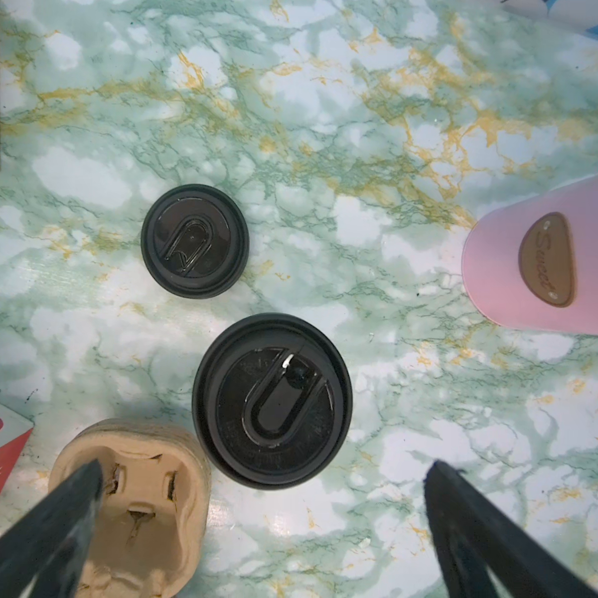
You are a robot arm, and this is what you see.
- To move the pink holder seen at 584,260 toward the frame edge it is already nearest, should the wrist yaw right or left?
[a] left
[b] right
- a
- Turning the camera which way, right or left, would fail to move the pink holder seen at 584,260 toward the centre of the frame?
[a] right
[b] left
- b
